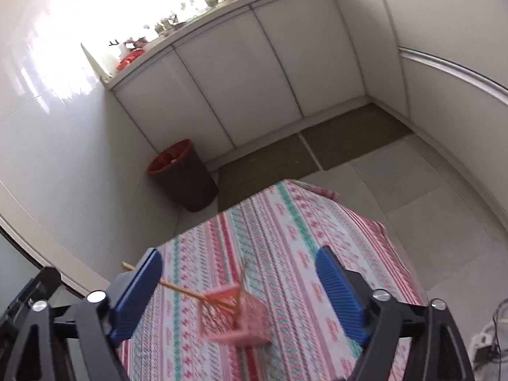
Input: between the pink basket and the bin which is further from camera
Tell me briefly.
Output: The bin is further away.
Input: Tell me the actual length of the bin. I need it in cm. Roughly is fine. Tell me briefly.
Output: 36 cm, roughly.
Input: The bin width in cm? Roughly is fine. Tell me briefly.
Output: 22 cm, roughly.
